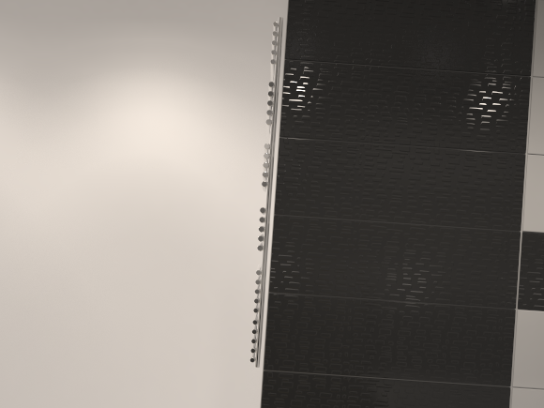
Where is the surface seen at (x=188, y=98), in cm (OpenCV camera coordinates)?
(-42, -53, 419)

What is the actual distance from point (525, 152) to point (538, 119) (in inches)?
5.0

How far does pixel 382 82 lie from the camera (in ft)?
9.83

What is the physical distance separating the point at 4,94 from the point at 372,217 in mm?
2176

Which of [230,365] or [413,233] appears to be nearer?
[413,233]

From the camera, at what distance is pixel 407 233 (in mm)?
2984

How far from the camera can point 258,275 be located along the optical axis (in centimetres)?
304

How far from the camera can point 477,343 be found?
297cm

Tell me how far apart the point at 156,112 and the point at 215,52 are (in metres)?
0.42

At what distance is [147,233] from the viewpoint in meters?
4.18

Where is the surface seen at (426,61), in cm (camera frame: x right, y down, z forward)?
(56, -51, 300)

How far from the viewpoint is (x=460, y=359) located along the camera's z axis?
2.97 m

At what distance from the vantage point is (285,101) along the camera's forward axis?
3.00 m

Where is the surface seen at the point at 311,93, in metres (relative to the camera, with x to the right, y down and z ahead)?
(0.14, -0.40, 3.00)

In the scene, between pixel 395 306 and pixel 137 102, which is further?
pixel 137 102

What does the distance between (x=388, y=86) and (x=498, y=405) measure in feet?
3.97

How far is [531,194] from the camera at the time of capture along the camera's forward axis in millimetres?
2986

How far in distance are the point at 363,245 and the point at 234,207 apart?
4.30 ft

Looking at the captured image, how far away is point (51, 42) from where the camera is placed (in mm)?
4198

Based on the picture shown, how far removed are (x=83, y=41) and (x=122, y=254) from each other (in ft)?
3.57

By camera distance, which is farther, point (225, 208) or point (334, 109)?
point (225, 208)
